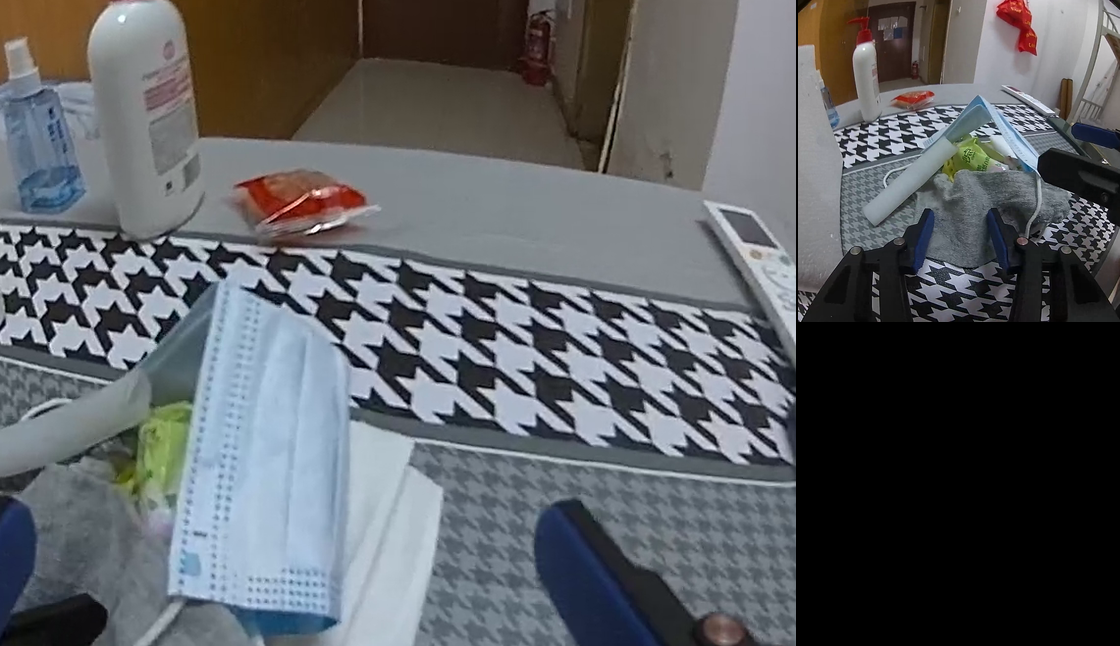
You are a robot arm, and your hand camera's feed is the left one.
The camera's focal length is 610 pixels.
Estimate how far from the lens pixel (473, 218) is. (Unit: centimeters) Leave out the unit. 38.6
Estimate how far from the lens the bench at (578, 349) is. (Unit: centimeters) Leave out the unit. 29.0
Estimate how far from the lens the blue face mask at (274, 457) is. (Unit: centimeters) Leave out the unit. 15.5
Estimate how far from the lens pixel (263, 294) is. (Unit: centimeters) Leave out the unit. 30.9
